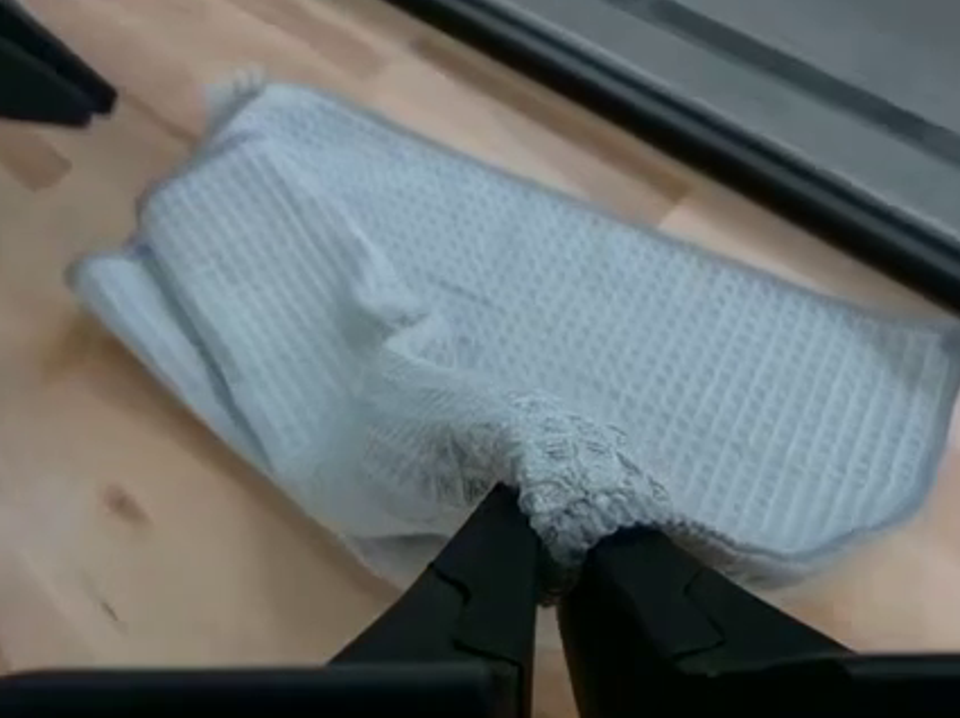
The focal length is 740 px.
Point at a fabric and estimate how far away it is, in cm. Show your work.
Position in the image: (403, 285)
Endpoints: (83, 261), (927, 490)
Apparent size = √((927 − 83)² + (490 − 261)²) = 875 px
Actual size ≈ 34.3 cm
Distance from the camera = focal length × actual size / apparent size = 740 × 34.3 / 875 = 29.0 cm
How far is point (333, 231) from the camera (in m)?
0.310
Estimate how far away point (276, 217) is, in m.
0.313
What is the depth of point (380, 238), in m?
0.335
